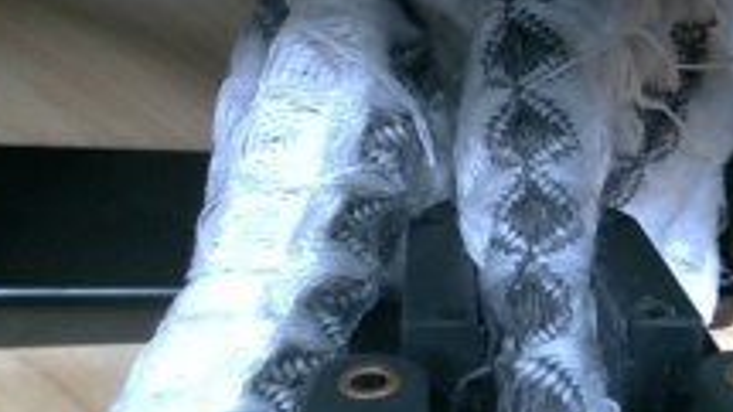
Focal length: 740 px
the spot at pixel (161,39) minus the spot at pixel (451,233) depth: 6.9 centimeters
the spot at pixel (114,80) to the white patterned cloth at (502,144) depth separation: 6.8 centimeters
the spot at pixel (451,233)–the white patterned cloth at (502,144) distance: 1.3 centimeters
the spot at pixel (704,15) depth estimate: 9.0 centimeters
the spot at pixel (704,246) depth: 9.3 centimeters
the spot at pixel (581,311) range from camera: 7.6 centimeters
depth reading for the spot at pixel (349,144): 8.7 centimeters
